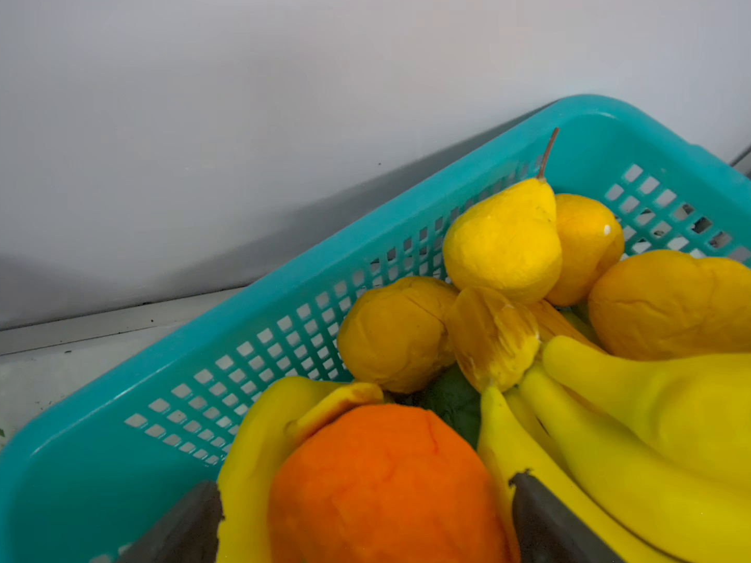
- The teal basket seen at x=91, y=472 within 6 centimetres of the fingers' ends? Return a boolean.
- False
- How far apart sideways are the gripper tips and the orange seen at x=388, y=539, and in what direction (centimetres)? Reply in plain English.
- The side offset from the fingertips to the orange seen at x=388, y=539 works out to 0.8 centimetres right.
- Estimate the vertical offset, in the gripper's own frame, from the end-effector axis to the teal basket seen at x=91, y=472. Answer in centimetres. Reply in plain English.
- The gripper's vertical error to the teal basket seen at x=91, y=472, expressed in its own frame, is 4.0 centimetres down.
